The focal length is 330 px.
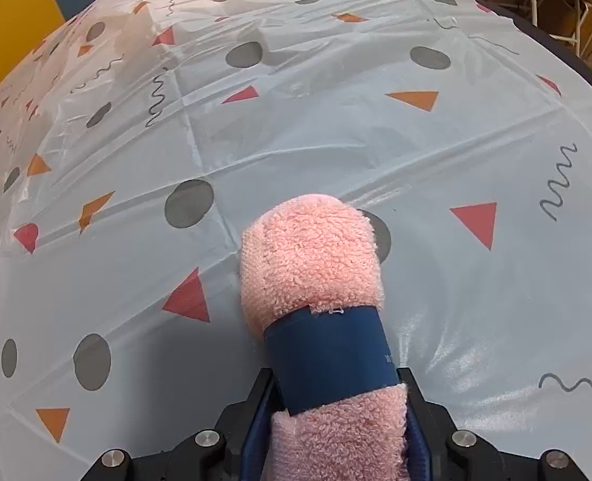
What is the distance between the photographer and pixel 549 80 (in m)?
0.19

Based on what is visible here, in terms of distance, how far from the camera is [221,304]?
14.3cm

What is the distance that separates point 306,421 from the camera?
83 mm

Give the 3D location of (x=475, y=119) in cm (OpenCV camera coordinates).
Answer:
(10.8, -8.1, 17.1)

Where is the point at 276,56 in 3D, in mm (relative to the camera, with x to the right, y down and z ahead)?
(-19, -142, 221)

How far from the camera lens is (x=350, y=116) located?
0.18m

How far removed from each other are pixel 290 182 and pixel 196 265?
2.48 inches

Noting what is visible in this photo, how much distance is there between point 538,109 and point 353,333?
0.21m

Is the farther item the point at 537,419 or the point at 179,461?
the point at 537,419

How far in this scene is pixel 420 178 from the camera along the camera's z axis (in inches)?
6.14

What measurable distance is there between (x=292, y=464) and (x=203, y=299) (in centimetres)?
8.8

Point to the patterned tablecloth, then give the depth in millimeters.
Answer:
[447,95], 184 millimeters

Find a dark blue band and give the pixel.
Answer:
(326, 344)

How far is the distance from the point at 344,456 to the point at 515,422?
0.08m

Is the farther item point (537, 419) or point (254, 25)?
point (254, 25)

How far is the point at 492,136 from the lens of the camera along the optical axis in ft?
0.54

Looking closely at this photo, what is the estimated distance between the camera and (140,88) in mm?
237

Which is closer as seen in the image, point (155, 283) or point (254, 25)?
point (155, 283)

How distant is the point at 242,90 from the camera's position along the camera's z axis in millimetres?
209
